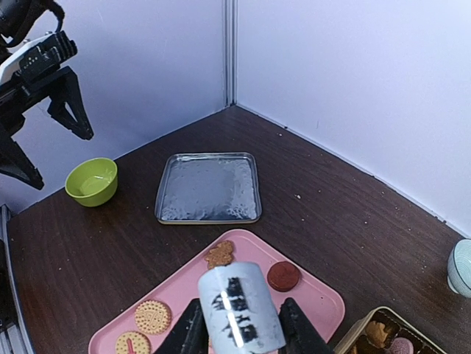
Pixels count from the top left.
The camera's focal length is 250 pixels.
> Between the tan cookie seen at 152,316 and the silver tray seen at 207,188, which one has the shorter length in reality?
The tan cookie.
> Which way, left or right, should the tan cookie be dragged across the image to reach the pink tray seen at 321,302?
Right.
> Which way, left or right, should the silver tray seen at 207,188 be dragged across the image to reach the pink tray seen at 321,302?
Right.
